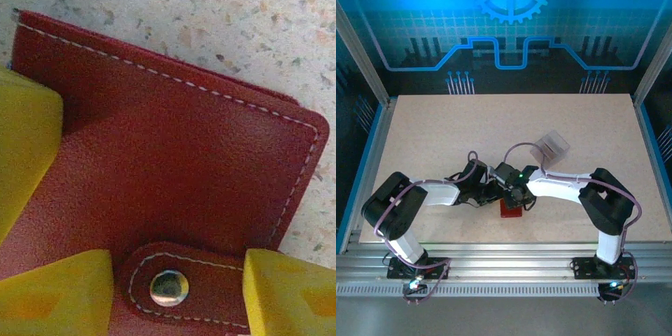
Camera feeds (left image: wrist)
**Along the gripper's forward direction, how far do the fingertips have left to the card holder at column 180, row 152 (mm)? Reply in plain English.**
Along the gripper's pointing direction, the card holder at column 180, row 152 lies ahead of the fingertips by 8 mm.

